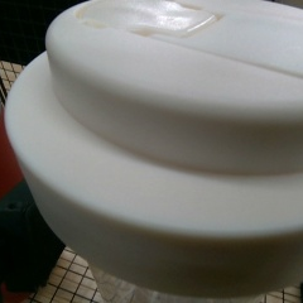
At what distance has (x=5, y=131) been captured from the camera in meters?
0.114

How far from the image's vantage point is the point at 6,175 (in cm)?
11.7

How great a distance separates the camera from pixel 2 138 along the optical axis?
0.110 m

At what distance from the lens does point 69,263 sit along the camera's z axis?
21.1 cm

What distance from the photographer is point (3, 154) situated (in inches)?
4.41
